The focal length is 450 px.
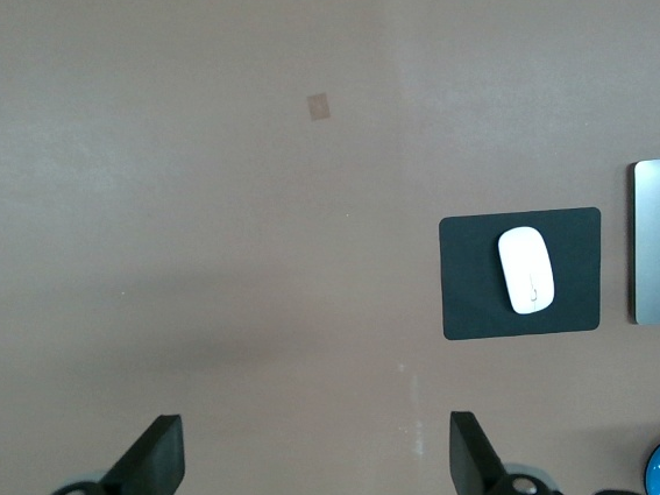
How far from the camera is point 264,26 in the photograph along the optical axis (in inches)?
21.27

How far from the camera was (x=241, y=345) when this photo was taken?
0.600 meters

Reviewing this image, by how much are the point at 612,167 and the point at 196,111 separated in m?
0.522

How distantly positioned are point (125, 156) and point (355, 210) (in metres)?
0.295

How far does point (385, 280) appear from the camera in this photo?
58.0 centimetres

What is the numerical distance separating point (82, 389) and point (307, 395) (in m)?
0.306

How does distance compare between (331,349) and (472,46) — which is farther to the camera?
(331,349)

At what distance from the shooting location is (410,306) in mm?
584

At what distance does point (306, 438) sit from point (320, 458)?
0.116ft

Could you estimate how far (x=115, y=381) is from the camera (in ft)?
2.016

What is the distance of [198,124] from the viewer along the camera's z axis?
0.561m

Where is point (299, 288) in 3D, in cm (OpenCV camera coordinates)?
(-3.9, 5.3, 58.6)

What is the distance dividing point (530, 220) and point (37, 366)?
26.68 inches

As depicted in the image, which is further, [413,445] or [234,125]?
[413,445]

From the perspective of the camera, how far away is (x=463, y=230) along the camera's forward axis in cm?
56.8

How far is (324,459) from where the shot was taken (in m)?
0.620

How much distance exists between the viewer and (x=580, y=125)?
21.39 inches

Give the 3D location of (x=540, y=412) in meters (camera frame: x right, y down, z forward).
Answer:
(0.287, 0.225, 0.599)

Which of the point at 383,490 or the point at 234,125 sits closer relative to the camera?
the point at 234,125

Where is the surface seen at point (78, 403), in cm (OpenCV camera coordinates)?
(-34.2, 21.2, 62.1)

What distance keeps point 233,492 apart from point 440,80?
0.615m
